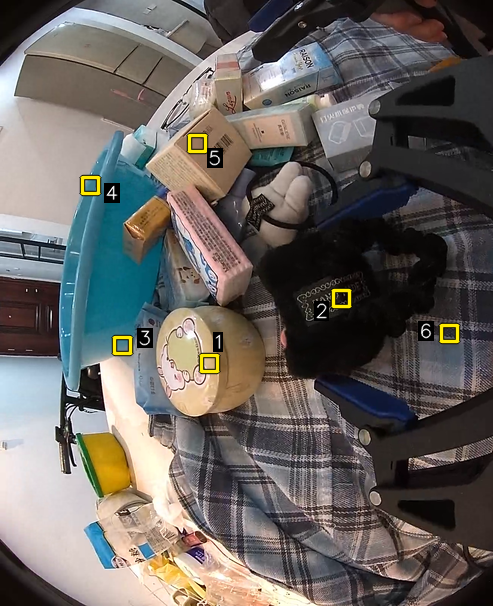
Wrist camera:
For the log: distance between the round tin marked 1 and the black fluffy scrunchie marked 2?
approx. 73 millimetres
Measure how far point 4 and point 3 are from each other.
approx. 285 millimetres
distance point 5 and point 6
approx. 174 millimetres
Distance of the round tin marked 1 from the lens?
approx. 117 millimetres
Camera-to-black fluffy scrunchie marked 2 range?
approx. 89 millimetres
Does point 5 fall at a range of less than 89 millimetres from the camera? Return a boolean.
false
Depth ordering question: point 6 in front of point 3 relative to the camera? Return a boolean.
true
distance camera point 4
approx. 285 millimetres
